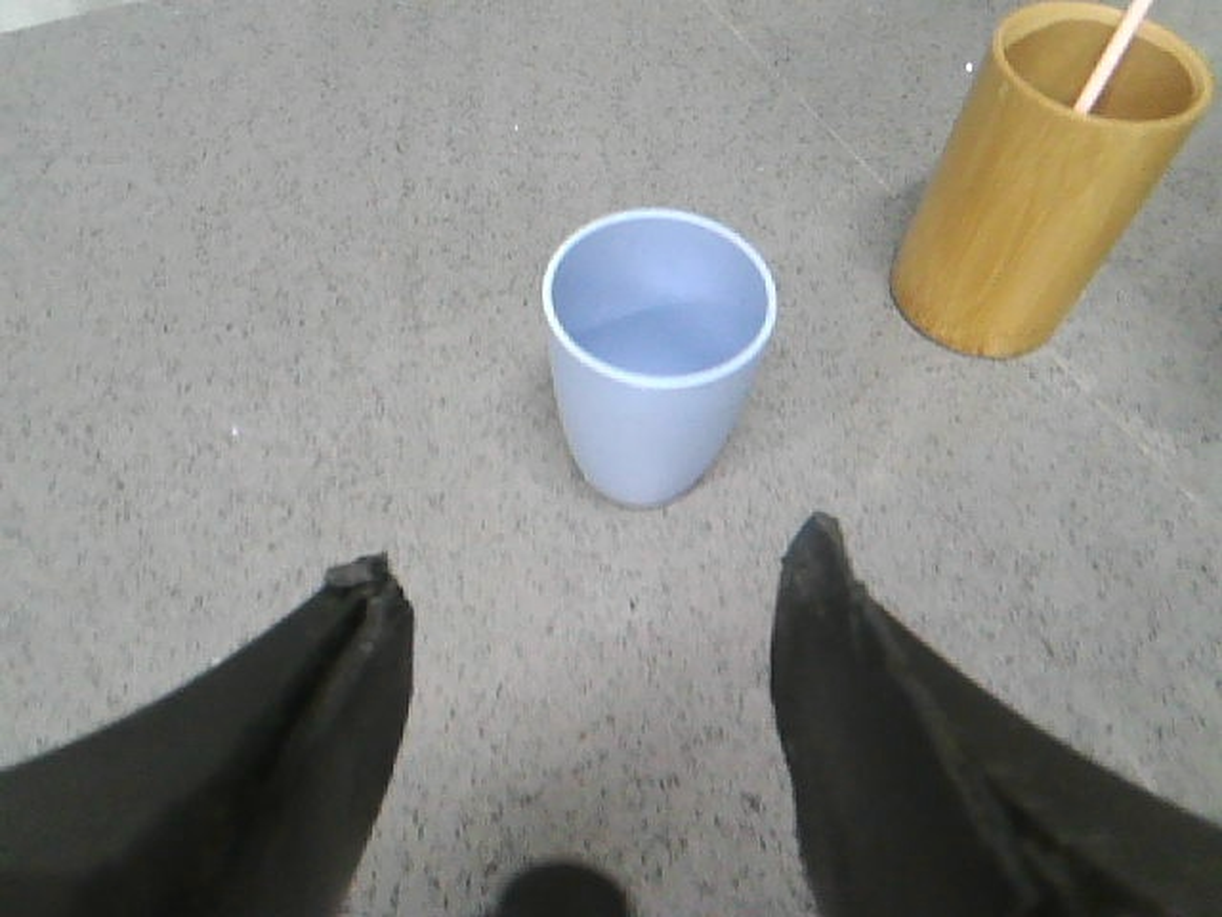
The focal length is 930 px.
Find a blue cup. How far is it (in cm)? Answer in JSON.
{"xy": [659, 300], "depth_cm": 35.8}
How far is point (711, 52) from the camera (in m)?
0.565
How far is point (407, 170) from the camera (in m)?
0.495
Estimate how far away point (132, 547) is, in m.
0.367
